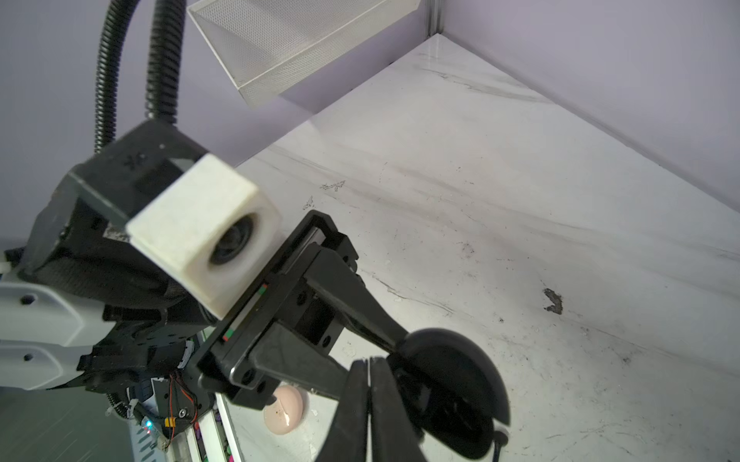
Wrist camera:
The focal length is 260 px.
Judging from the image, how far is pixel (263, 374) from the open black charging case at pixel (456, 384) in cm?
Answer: 9.0 cm.
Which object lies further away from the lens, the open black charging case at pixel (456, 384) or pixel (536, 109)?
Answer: Pixel (536, 109).
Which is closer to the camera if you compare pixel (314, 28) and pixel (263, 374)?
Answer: Pixel (263, 374).
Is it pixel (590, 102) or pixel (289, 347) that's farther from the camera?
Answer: Pixel (590, 102).
